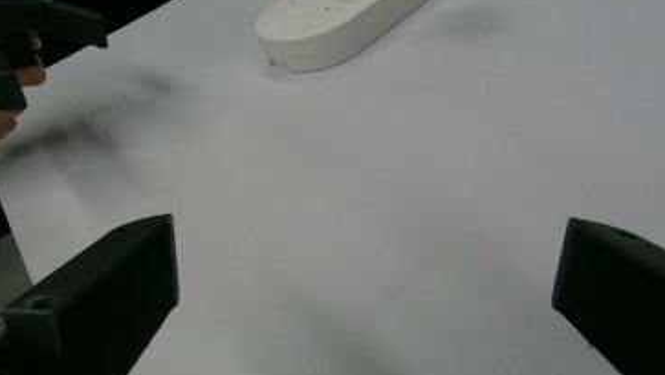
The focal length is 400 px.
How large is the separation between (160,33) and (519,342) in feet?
1.576

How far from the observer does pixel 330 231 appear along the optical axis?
0.686 feet

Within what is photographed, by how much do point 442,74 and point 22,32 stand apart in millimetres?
308

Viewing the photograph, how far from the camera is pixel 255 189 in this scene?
0.245 meters

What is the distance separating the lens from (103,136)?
1.114ft

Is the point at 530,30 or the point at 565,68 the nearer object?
the point at 565,68

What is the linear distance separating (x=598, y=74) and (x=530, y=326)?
6.54 inches

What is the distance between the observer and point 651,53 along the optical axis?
0.236 m

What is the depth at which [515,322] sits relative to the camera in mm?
156

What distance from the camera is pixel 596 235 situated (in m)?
0.081

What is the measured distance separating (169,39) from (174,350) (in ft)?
1.230

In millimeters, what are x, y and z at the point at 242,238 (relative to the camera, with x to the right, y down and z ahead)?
(-50, 29, 221)

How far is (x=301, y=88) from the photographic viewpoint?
0.308 metres

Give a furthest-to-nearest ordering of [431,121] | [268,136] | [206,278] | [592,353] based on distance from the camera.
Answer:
1. [268,136]
2. [431,121]
3. [206,278]
4. [592,353]

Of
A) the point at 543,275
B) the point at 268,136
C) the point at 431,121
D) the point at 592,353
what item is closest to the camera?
the point at 592,353

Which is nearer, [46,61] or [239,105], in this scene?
[239,105]

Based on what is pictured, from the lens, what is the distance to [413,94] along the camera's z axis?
0.269 meters

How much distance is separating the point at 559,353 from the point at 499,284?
33 millimetres

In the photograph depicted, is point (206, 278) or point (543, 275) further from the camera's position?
point (206, 278)

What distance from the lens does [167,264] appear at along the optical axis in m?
0.087

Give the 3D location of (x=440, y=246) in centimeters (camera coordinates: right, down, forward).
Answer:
(5.1, 2.8, 18.7)

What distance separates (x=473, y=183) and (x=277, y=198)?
0.109 meters

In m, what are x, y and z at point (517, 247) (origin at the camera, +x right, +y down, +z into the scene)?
(0.082, 0.027, 0.177)
